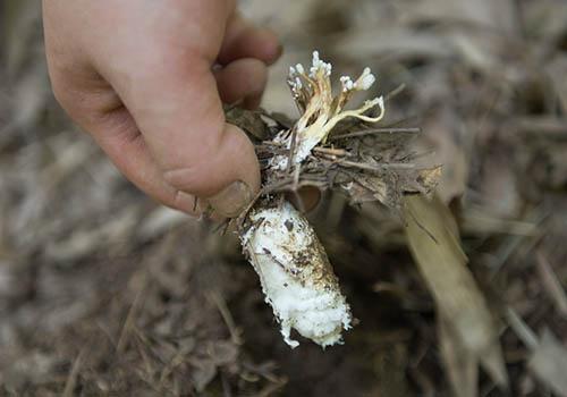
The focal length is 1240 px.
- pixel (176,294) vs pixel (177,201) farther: pixel (176,294)
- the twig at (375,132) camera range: 40.2 cm
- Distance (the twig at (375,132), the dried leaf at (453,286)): 7.1 cm
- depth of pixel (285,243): 38.2 cm
